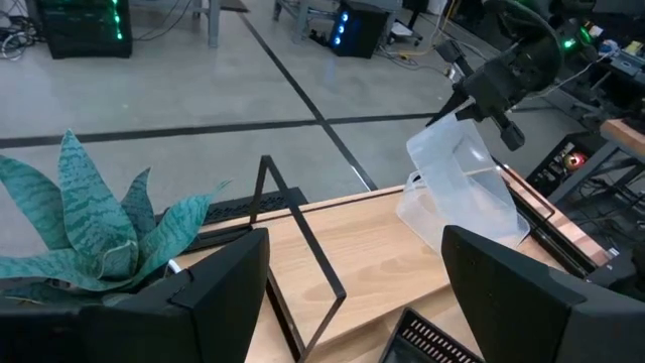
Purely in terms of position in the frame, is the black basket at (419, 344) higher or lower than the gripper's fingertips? The black basket at (419, 344) is lower in the frame.
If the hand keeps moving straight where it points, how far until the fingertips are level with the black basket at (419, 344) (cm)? 27.0 centimeters more.
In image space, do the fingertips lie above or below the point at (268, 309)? The fingertips appear above the point at (268, 309) in the picture.
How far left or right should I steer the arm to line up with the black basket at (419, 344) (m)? About 0.126 meters to the right.
